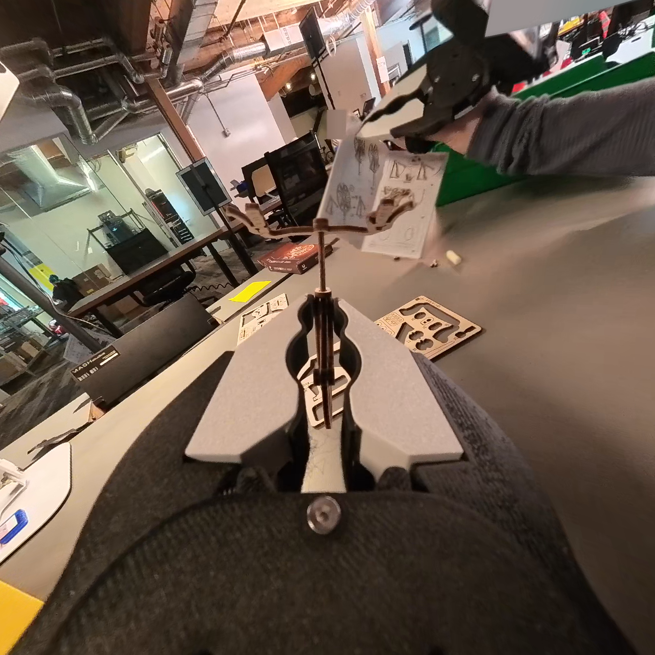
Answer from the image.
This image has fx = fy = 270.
**100 centimetres: is the dark red box at (297, 257) farther than that from the camera? Reply YES or NO.**
NO

**Report the depth value at the grey table at (531, 354). Use centimeters. Roughly is fine. Spell it out.**
Twenty centimetres

**how far away is the black case at (142, 344) from the camera in this shot
Use centimeters. Roughly is fine. Spell it out.**
Fifty-four centimetres

**Identify whichever of the small white stick at (453, 257) and the point at (97, 19) lies farther from the camera.**
The point at (97, 19)

**I want to know how far the point at (172, 296) is from the camera. Use centimeters. Roughly is fine. Spell it out.**
Two hundred sixty-seven centimetres

